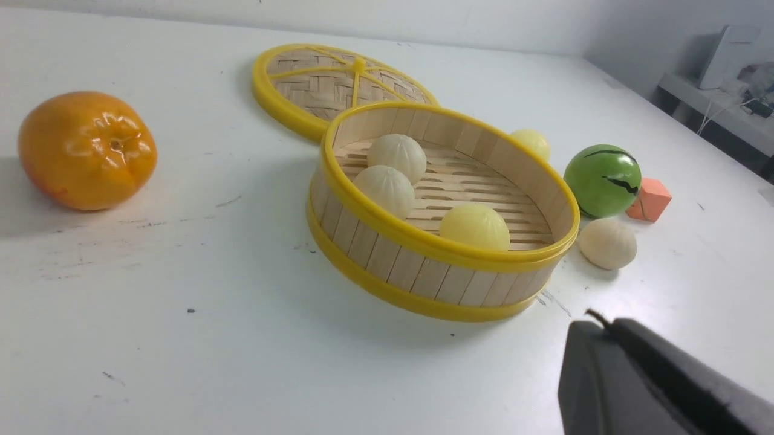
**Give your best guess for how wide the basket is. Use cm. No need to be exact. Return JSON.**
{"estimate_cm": 19}

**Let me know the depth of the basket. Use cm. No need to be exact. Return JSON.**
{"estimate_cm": 36}

